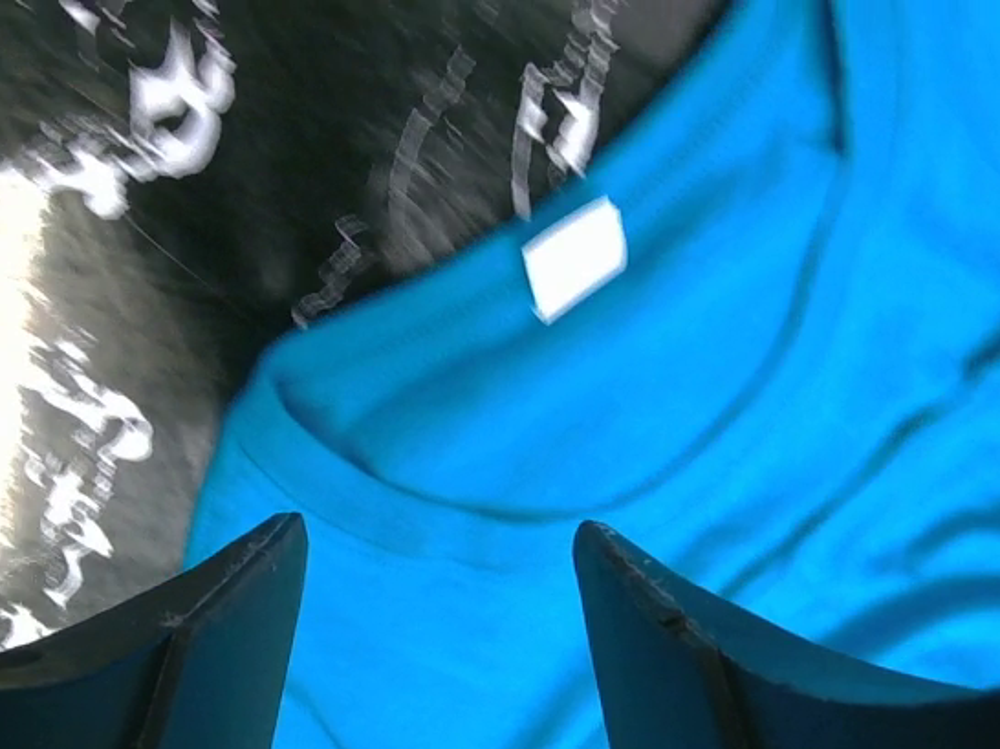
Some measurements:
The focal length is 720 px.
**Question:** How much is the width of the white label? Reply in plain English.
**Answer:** The width across the white label works out to 1.1 inches.

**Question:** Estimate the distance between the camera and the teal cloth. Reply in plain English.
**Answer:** The distance between the lens and the teal cloth is 9.1 inches.

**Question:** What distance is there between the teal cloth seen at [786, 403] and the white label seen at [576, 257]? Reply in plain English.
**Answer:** The actual distance between the teal cloth seen at [786, 403] and the white label seen at [576, 257] is close to 3.9 inches.

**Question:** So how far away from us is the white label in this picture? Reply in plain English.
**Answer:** Judging by eye, the white label is 7.2 inches from the camera.

